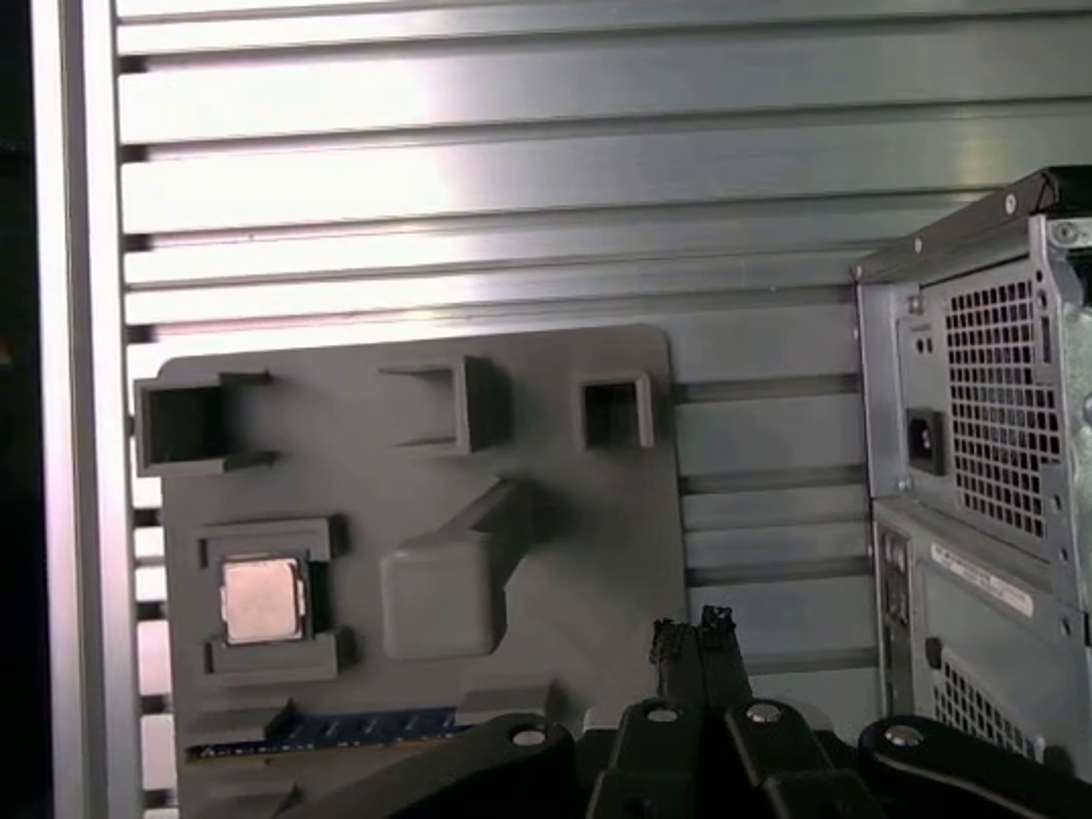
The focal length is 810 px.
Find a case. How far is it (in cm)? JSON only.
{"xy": [1017, 456], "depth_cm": 23.8}
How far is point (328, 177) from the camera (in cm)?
35.5
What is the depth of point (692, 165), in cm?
35.8
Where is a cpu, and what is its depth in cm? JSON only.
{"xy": [261, 602], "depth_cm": 32.7}
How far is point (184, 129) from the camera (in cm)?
35.5
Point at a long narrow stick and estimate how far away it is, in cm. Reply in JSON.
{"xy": [328, 728], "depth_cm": 32.9}
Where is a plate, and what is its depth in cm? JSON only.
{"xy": [552, 517], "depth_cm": 34.5}
